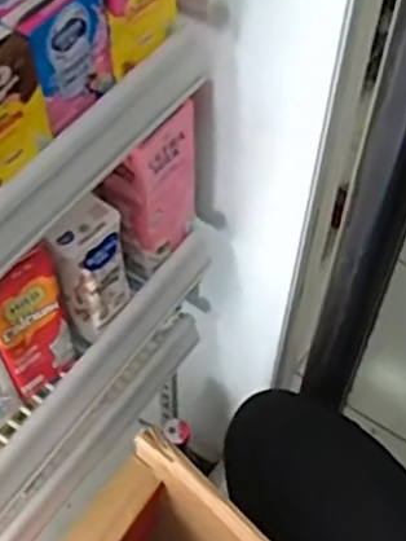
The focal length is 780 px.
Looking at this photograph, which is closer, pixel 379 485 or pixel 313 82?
pixel 313 82

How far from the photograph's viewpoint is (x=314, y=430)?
614 millimetres

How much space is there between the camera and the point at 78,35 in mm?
390

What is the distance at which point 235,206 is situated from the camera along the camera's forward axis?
0.59 m

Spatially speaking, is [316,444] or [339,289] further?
[316,444]

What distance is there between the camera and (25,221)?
0.43 m

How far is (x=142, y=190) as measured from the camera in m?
0.52

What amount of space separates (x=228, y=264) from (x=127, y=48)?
26.2cm

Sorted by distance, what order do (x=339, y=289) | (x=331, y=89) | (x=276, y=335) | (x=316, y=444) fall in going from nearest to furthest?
1. (x=331, y=89)
2. (x=339, y=289)
3. (x=316, y=444)
4. (x=276, y=335)

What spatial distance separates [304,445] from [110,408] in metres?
0.18

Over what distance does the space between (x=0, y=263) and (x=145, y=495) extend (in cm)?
20.7

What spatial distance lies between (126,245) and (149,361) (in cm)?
16.7

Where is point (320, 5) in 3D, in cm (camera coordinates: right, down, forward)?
(6.3, -14.1, 43.8)

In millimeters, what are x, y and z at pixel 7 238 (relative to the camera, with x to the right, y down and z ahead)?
(-105, -17, 422)

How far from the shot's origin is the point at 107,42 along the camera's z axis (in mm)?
411

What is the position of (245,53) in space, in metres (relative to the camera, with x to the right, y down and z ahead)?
(0.025, -0.130, 0.489)

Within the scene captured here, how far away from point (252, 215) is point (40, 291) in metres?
0.19

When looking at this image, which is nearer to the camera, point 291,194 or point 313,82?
point 313,82

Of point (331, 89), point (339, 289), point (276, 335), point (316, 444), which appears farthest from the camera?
point (276, 335)

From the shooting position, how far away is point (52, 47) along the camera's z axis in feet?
1.25

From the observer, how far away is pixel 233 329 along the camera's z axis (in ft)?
2.38

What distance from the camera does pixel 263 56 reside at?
48.3 cm

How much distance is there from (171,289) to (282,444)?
5.97 inches
